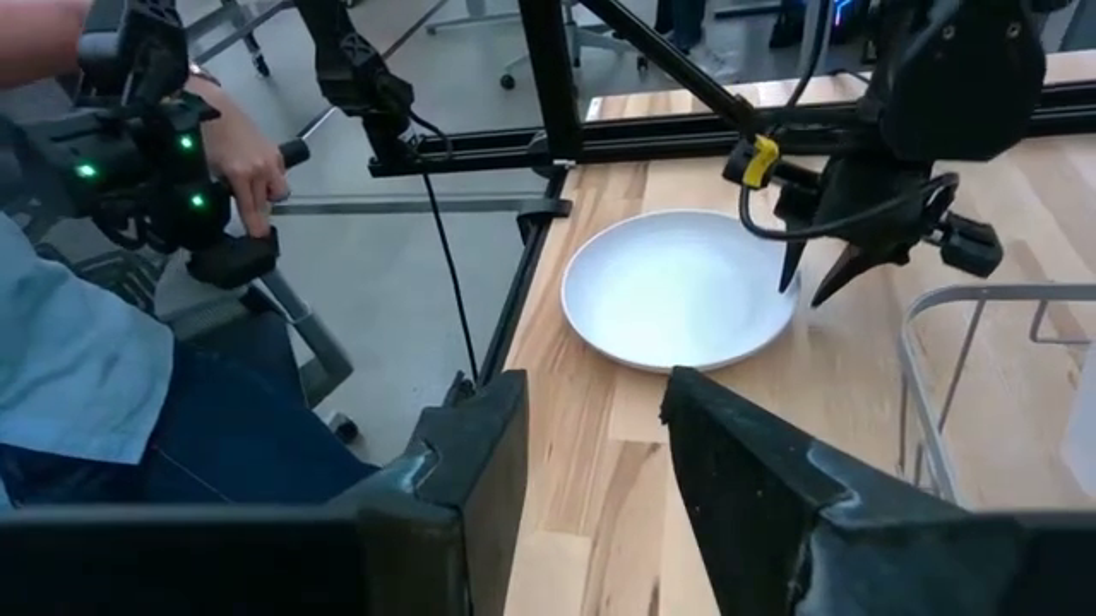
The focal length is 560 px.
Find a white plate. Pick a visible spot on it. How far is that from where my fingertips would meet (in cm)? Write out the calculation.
Where the fingertips would meet: at (599, 399), depth ≈ 10.9 cm
White plate: at (675, 302), depth ≈ 47.6 cm
Forward = object depth − fingertip depth = 47.6 − 10.9 = 36.7 cm
Right of the fingertips ≈ 10.0 cm
Down from the fingertips ≈ -2.1 cm
Straight-line distance = √(forward² + right² + down²) = √(36.7² + 10.0² + (-2.1)²) = 38.1 cm
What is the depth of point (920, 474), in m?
0.337
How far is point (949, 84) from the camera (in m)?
0.262
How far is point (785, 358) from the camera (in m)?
0.418
